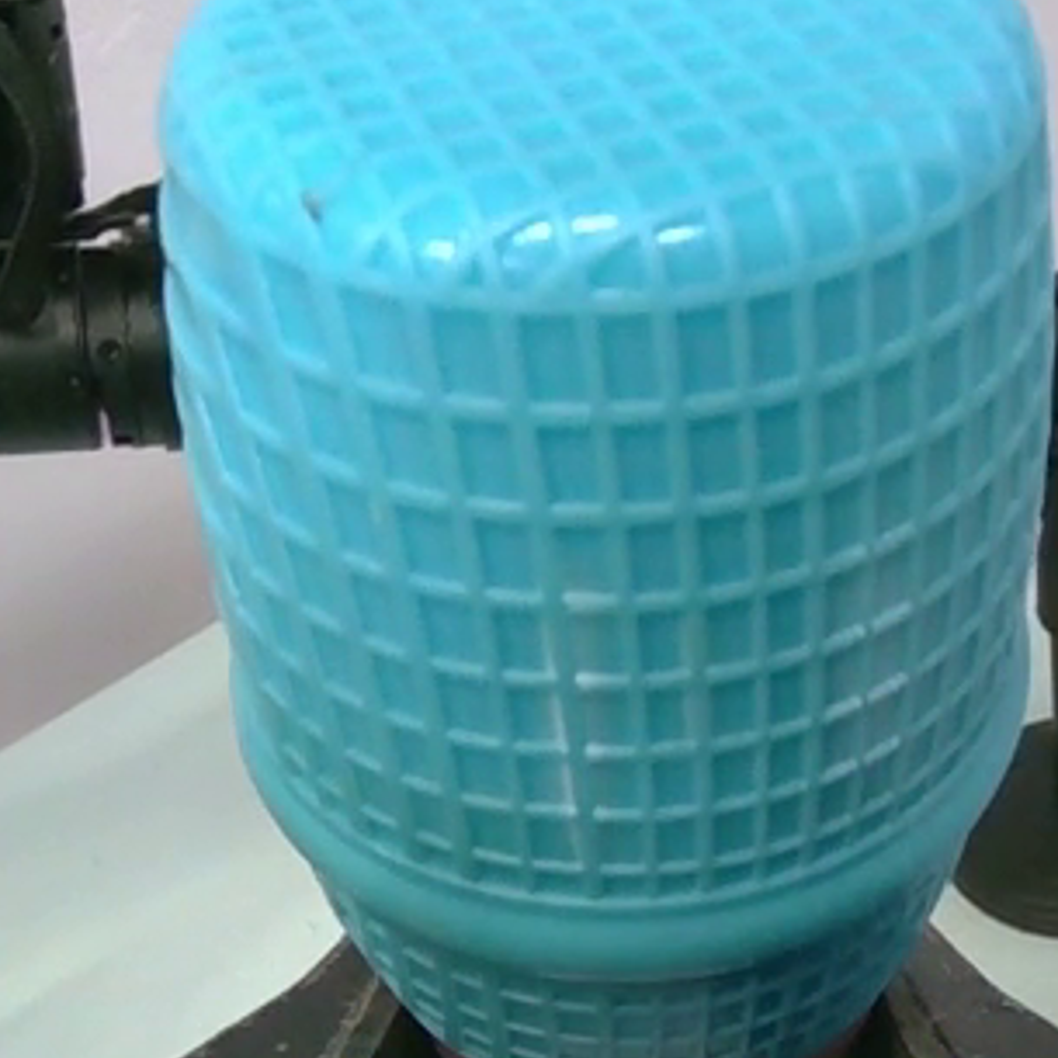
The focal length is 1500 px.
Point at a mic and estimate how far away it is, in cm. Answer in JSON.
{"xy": [608, 202], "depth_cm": 5.4}
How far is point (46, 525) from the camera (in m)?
0.819
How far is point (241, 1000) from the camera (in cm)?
61.7
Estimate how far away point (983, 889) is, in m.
0.570
